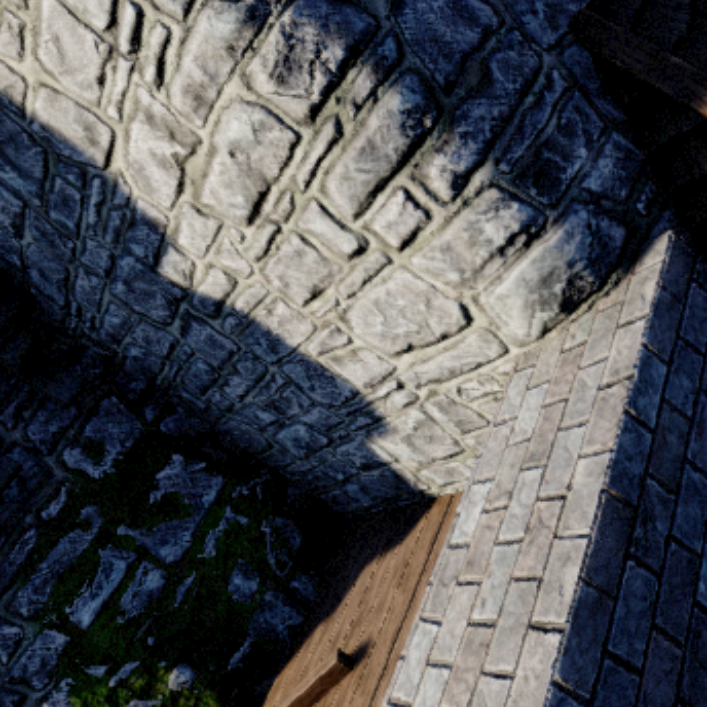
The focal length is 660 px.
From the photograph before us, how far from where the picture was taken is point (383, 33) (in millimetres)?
3102

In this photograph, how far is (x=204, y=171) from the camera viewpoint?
150 inches

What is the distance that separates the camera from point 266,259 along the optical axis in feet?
13.9

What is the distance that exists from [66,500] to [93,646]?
1430mm

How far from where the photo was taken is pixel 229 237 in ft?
13.8

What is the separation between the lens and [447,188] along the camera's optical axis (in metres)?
3.29

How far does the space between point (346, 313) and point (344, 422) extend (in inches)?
60.9

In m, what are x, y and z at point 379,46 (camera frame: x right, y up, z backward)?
(0.12, 1.43, -3.10)

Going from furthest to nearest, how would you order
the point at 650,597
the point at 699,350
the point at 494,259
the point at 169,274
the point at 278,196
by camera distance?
the point at 169,274 > the point at 278,196 > the point at 494,259 > the point at 699,350 > the point at 650,597

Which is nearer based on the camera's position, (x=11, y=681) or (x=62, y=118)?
(x=62, y=118)

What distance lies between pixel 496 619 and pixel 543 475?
2.21 feet

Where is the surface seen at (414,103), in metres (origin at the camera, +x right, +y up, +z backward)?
(0.29, 1.18, -3.14)

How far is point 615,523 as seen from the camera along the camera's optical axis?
2.52 meters

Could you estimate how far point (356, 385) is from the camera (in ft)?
16.4

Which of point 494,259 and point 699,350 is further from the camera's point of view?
point 494,259

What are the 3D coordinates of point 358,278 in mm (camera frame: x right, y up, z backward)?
(30, 448, -3965)

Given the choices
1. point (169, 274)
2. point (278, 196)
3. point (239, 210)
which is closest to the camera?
point (278, 196)

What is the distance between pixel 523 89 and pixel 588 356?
137 cm

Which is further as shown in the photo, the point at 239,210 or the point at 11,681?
the point at 11,681

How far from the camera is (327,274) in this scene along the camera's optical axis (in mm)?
4064

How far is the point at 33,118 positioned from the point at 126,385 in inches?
130

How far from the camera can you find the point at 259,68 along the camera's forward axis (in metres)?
3.15

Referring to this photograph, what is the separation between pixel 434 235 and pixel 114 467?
4.52 meters
